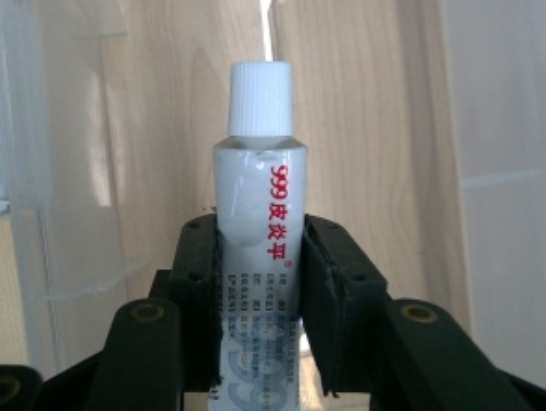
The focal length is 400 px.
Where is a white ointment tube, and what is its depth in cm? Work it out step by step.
Position in the image: (260, 155)
Opposite edges: (224, 253), (300, 255)
Span in pixels = sqrt((300 - 224)**2 + (255 - 253)**2) = 76 px
Real span ~ 1.8 cm
Depth = focal length * real span / span in pixels = 400 * 1.8 / 76 = 9.5 cm
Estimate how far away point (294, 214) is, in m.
0.09
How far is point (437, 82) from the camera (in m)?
0.22
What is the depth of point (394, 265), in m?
0.22
